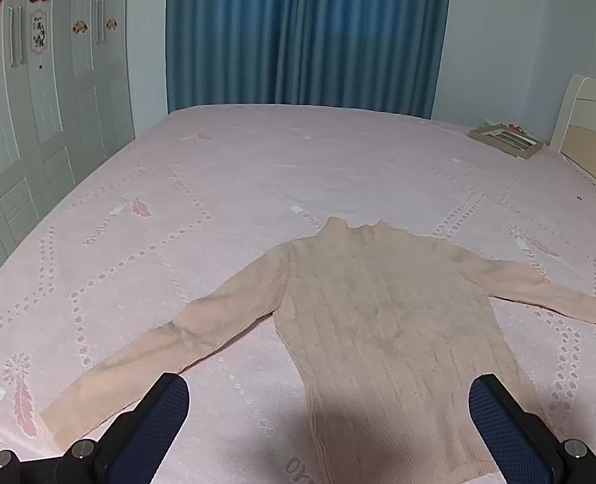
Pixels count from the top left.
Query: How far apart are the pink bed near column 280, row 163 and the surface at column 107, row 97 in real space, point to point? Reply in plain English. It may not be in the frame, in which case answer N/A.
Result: 1.82 m
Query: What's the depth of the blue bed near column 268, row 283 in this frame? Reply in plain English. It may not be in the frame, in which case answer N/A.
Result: N/A
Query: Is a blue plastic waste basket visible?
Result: no
